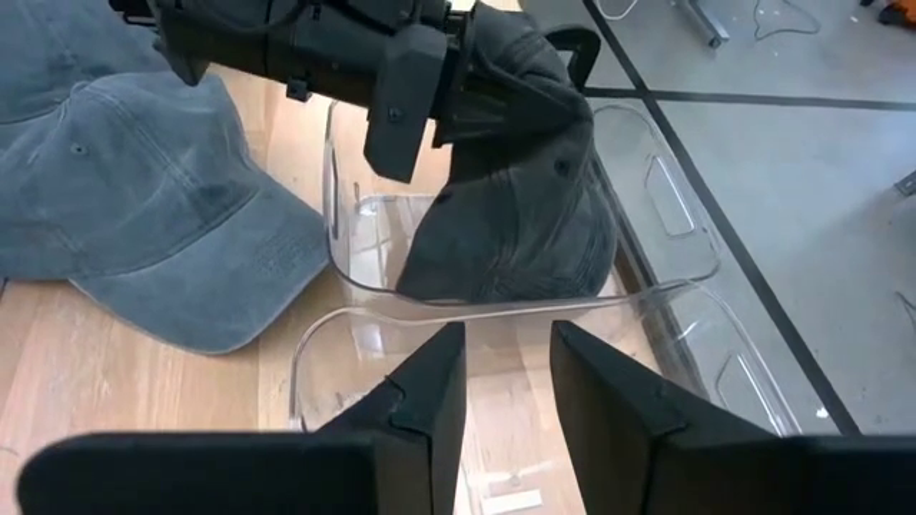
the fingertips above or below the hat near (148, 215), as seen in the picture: Below.
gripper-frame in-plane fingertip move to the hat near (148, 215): 21.4 cm to the left, then 2.2 cm down.
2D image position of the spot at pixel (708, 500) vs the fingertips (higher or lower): Lower.
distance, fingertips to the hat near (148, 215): 28.8 cm.
